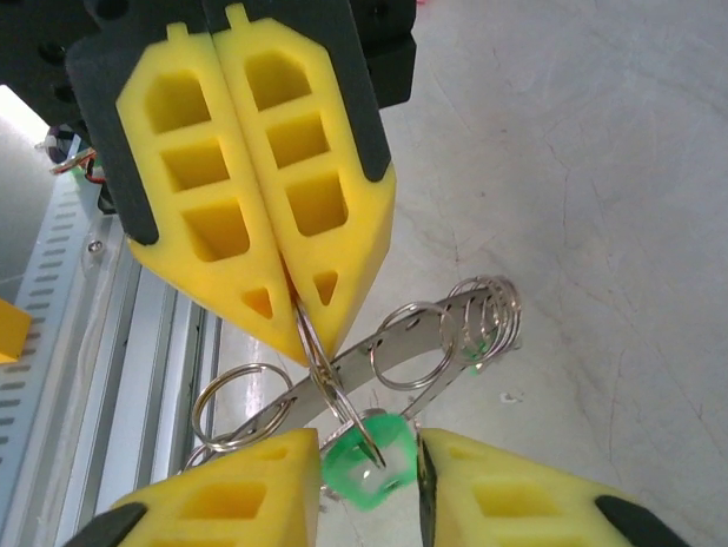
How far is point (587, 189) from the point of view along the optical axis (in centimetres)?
30.4

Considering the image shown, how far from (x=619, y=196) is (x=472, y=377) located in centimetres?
15.7

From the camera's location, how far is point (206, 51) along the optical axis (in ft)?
0.274

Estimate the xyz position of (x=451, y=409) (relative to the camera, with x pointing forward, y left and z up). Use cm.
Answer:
(24.6, -4.7, -7.3)

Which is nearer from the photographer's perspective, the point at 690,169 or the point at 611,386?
the point at 611,386

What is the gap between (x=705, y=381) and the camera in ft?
0.778

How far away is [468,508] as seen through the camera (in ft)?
0.201

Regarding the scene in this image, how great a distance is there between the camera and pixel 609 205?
0.296 meters

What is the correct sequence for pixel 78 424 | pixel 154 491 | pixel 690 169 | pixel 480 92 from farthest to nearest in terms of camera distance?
pixel 480 92, pixel 690 169, pixel 78 424, pixel 154 491

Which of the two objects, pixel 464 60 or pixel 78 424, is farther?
pixel 464 60

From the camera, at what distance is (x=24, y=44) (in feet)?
0.308

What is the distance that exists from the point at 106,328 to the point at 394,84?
0.253 metres

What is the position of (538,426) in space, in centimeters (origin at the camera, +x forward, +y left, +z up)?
(23.6, -9.0, -7.8)

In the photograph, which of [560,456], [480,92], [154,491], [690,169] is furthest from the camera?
[480,92]

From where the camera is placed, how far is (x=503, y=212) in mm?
303

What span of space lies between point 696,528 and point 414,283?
180 millimetres

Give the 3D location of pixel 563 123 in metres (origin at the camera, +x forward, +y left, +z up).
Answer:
(0.334, -0.144, 0.108)

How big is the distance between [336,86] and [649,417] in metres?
0.235

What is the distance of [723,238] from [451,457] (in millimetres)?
287

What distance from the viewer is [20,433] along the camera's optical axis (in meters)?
0.268

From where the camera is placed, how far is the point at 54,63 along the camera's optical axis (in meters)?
0.099

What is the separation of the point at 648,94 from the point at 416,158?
17.6 cm

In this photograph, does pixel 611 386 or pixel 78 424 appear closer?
pixel 611 386
